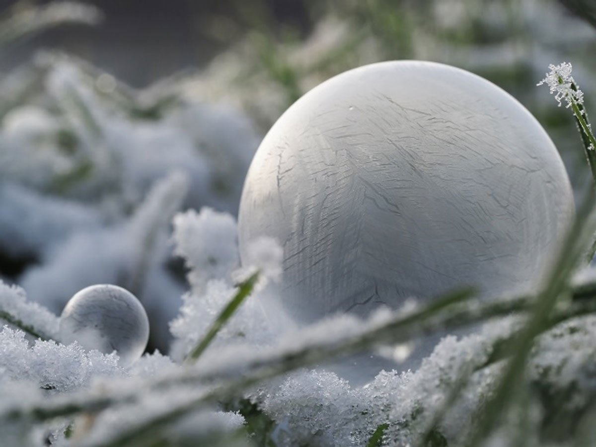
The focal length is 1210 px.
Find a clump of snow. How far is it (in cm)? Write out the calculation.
Position in the image: (206, 244)
Opposite edges: (193, 209), (215, 277)
Size in the image = √((215 - 193)² + (277 - 209)²) = 71 px
True size ≈ 1.3 cm
Distance from the camera = focal length × true size / size in the image = 1210 × 1.3 / 71 = 22.2 cm
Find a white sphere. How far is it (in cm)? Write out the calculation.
Position in the image: (405, 189)
Opposite edges: (241, 203), (567, 178)
Size in the image = √((567 - 241)² + (203 - 178)²) = 327 px
True size ≈ 4.8 cm
Distance from the camera = focal length × true size / size in the image = 1210 × 4.8 / 327 = 17.8 cm
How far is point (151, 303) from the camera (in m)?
0.26
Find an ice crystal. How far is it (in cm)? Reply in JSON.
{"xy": [562, 84], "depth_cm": 16.7}
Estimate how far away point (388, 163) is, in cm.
17.4
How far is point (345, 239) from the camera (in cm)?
17.1
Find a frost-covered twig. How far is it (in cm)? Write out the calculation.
Position in the image: (154, 222)
Opposite edges: (129, 289), (176, 171)
Size in the image = √((176 - 129)² + (289 - 171)²) = 127 px
True size ≈ 2.7 cm
Distance from the camera = focal length × true size / size in the image = 1210 × 2.7 / 127 = 25.7 cm
